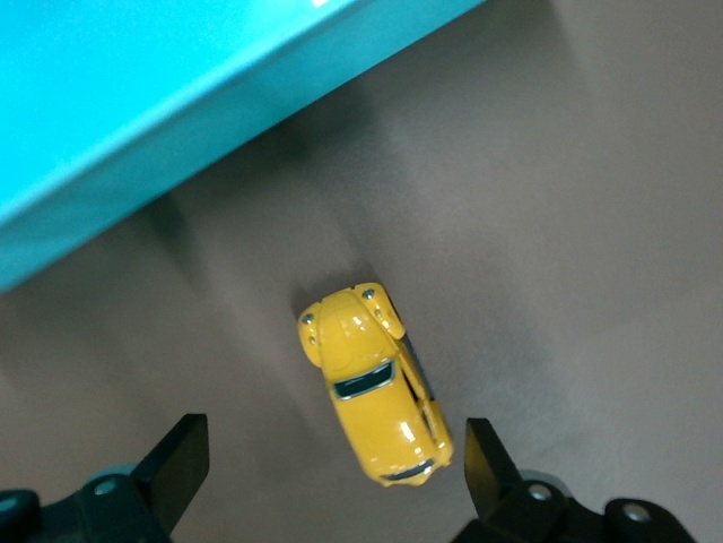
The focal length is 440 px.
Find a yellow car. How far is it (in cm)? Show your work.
Pixel: (376, 385)
Edge pixels: (332, 294), (425, 481)
Span in the image = sqrt((425 - 332)^2 + (481 - 294)^2) = 209 px
Actual span: about 9.9 cm
Distance = focal length * actual span / span in the image = 440 * 9.9 / 209 = 20.8 cm
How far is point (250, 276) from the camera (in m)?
0.221
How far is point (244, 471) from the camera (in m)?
0.243
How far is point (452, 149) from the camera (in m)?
0.204
